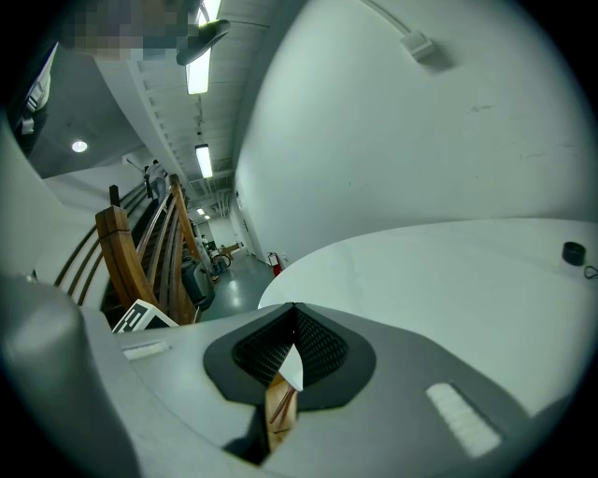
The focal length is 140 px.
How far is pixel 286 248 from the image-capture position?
64.15 inches

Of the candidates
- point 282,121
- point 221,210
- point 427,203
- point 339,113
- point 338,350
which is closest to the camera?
point 338,350

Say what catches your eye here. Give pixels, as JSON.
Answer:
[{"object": "curved wooden bench", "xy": [122, 252]}, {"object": "white table", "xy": [448, 279]}]

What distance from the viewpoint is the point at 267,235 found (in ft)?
6.883

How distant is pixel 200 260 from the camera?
2.036m

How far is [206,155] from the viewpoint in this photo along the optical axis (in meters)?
1.792

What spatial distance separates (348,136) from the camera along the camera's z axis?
0.527 meters

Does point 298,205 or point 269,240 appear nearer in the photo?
point 298,205

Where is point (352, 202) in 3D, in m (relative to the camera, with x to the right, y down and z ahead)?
(0.264, -0.176, 0.655)

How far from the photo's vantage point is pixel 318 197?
86.0 centimetres

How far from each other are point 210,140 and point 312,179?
225.2cm

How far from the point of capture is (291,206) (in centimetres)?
120.0

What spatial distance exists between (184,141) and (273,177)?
1.806 m

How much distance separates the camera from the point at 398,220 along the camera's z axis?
1.609ft

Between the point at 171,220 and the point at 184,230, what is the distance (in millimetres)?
547

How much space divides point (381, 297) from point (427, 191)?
42.2 centimetres

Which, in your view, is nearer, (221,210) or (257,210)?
(257,210)

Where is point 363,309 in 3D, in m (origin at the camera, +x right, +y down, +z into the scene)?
(0.096, 0.106, 0.187)
